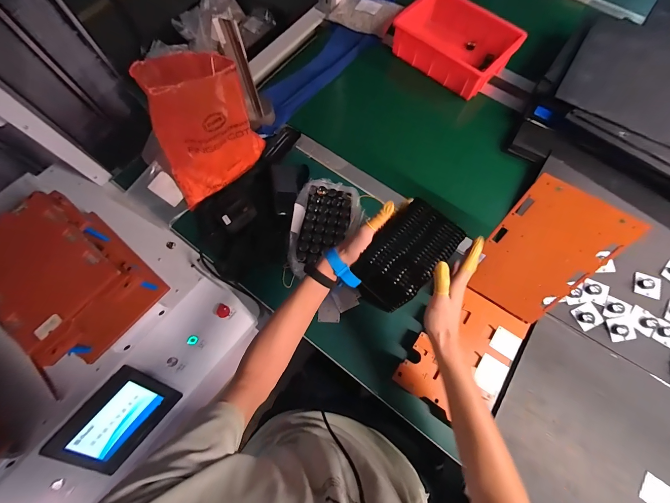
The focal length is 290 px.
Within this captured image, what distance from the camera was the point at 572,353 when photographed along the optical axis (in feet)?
1.78

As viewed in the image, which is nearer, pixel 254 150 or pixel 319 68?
pixel 254 150

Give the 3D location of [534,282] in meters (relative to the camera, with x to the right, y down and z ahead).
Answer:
(0.352, 0.054, 0.511)

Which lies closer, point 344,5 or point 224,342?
point 224,342

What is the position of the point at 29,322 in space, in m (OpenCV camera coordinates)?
(-0.462, 0.108, 0.439)

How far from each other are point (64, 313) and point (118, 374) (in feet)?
0.65

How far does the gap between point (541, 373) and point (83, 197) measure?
1060 millimetres

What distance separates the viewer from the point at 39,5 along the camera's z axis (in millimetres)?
913

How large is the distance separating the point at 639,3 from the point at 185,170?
224.8 centimetres

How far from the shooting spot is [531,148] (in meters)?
0.69

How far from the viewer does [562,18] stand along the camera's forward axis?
100.7 cm

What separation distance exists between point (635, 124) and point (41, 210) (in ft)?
3.84

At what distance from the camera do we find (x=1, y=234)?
47.4cm

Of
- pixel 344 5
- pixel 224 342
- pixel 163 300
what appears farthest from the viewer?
pixel 344 5

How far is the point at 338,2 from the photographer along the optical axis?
0.87m

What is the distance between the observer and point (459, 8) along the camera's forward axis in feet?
2.63

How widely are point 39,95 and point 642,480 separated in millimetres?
1946

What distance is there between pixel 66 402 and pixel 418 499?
0.67 metres

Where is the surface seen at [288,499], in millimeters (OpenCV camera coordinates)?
(-46, 249, 291)

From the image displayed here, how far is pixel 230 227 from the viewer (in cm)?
61.7

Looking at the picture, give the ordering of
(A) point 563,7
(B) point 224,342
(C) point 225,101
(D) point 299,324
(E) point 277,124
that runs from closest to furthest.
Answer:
(D) point 299,324
(C) point 225,101
(B) point 224,342
(E) point 277,124
(A) point 563,7

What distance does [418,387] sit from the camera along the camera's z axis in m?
0.52
